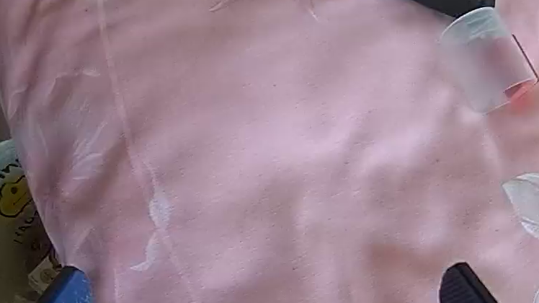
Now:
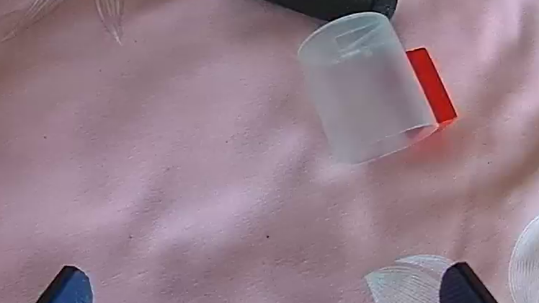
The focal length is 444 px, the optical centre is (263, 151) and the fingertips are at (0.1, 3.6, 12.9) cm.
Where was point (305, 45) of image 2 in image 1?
[449, 28]
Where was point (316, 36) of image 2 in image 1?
[457, 22]
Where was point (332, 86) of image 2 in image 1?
[469, 57]
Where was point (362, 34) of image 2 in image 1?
[483, 22]
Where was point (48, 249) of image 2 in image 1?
[283, 174]
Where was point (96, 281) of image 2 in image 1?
[321, 200]
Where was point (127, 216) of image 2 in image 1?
[343, 146]
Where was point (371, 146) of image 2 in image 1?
[487, 101]
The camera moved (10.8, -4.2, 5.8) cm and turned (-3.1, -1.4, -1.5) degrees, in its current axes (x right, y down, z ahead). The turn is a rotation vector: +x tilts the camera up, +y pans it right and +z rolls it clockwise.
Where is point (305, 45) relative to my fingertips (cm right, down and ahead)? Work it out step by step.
Match in image 1: (449, 28)
Lens distortion: too large to triangulate
Estimated depth ≈ 19.8 cm
Right of the camera = (x - centre x) * depth / focal length = (305 - 263) * 19.8 / 444 = 1.9 cm
Down from the camera = (y - centre y) * depth / focal length = (45 - 151) * 19.8 / 444 = -4.7 cm
From the fingertips = (right, down, depth) - fingertips = (1.9, -4.7, 19.8) - (0.1, 3.6, 12.9) = (1.8, -8.3, 6.9) cm
Between the fingers? no
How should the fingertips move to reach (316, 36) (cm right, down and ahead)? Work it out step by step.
Match in image 1: (457, 22)
Lens distortion: too large to triangulate
Estimated depth ≈ 19.3 cm
Right of the camera = (x - centre x) * depth / focal length = (316 - 263) * 19.3 / 444 = 2.3 cm
Down from the camera = (y - centre y) * depth / focal length = (36 - 151) * 19.3 / 444 = -5.0 cm
From the fingertips = (right, down, depth) - fingertips = (2.3, -5.0, 19.3) - (0.1, 3.6, 12.9) = (2.2, -8.6, 6.4) cm
Between the fingers? no
